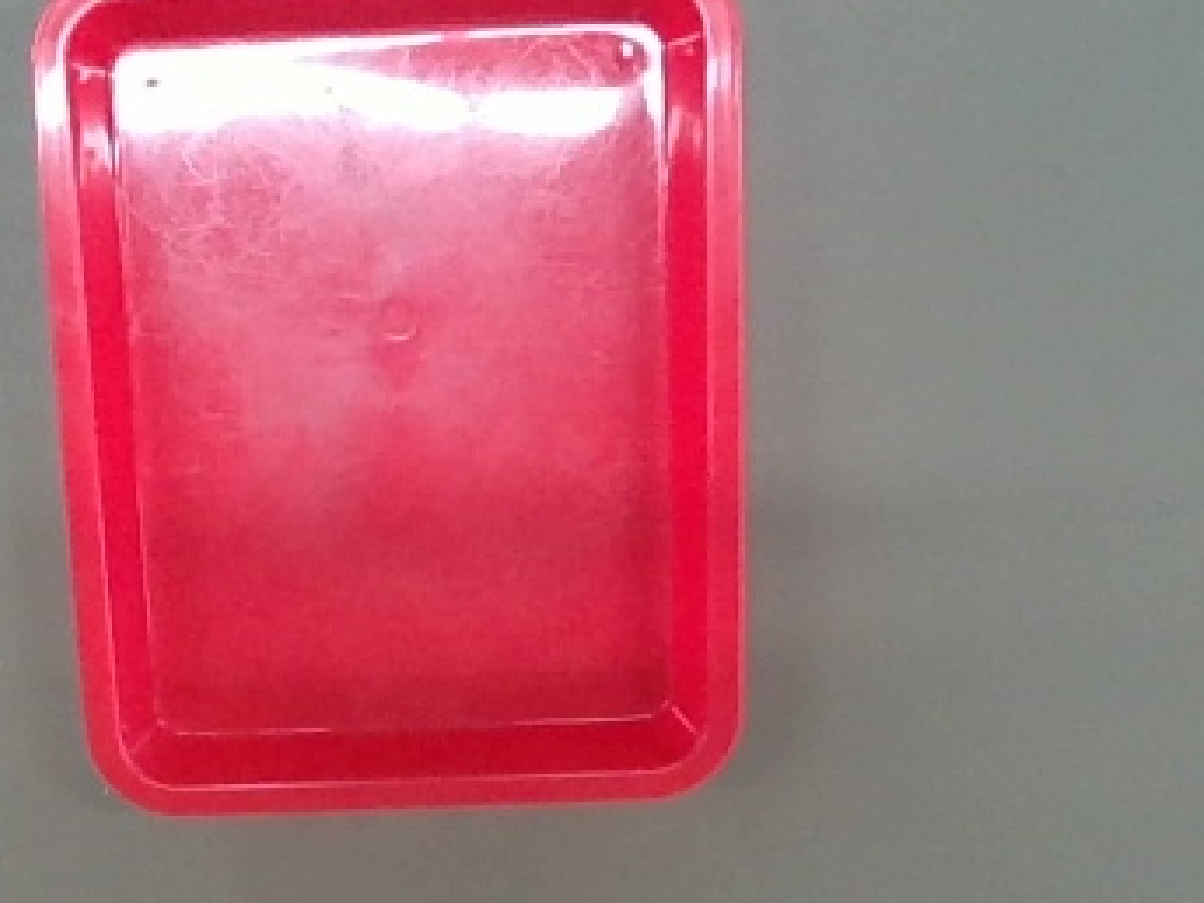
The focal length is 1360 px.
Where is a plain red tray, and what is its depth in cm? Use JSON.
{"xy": [393, 211], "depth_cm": 54.1}
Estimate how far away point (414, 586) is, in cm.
56.5
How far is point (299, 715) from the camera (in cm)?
57.5
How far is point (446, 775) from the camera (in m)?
0.554
